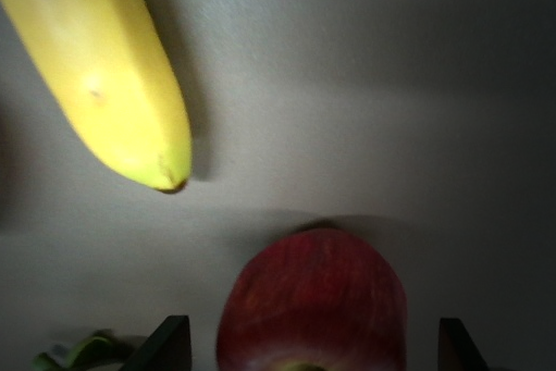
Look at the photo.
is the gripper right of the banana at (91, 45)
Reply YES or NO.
YES

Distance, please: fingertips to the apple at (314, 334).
Approximately 4.2 centimetres

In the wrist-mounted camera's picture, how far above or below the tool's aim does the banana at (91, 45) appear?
10.6 centimetres up

